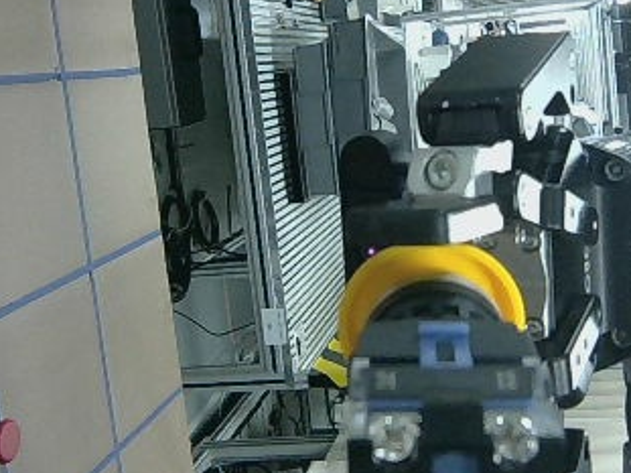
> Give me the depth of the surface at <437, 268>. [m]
0.251 m
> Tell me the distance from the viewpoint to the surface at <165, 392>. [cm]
142.0 cm
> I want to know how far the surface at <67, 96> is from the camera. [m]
1.181 m
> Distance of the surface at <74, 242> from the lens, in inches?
46.3 in
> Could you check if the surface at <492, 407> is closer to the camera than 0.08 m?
no
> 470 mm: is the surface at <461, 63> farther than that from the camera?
no
